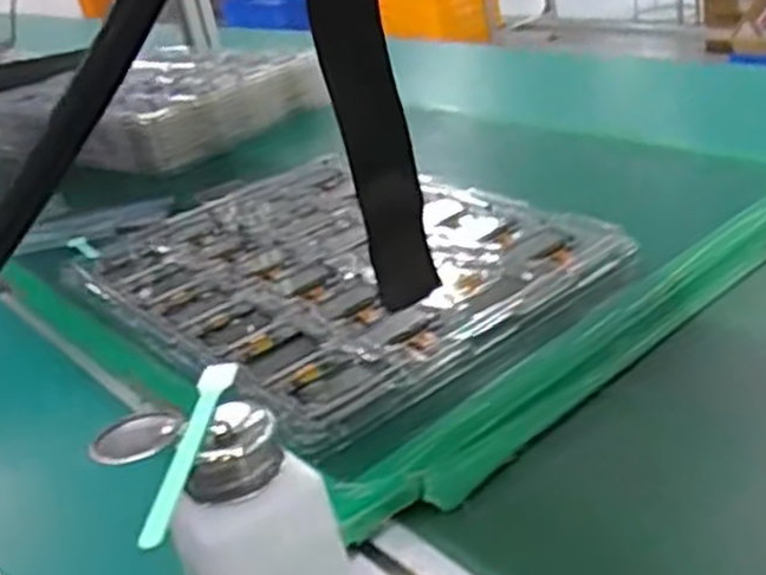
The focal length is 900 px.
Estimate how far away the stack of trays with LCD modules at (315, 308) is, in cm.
66.4
